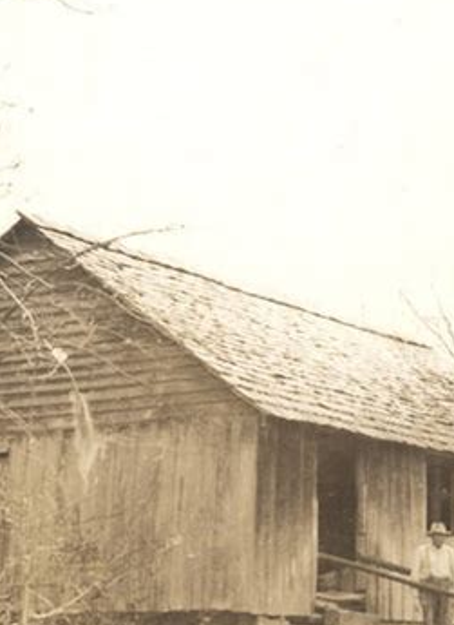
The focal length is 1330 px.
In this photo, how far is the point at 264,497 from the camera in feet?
54.7

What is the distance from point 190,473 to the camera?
55.7 ft

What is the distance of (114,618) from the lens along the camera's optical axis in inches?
672

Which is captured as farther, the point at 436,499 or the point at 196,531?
the point at 436,499

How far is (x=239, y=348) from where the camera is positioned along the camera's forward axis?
18.3 meters

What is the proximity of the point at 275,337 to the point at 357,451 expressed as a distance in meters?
2.53

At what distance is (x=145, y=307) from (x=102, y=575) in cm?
348

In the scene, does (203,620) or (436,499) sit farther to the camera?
(436,499)

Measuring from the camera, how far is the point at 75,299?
61.0 ft

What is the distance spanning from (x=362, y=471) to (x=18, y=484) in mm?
4717

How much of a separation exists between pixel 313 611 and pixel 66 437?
4.04m

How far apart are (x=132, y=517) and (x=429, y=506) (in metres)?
6.18

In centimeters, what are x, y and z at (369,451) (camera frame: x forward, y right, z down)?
(1878, 202, 197)

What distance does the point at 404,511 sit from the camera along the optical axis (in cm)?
1918

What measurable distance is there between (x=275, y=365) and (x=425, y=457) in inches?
119

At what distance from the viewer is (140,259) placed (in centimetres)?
2033

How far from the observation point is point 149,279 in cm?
1942

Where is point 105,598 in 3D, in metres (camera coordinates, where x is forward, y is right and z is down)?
(16.80, -1.51, 3.58)

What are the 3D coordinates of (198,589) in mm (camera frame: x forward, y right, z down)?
(16598, -357, 3431)

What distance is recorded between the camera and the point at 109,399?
58.6ft
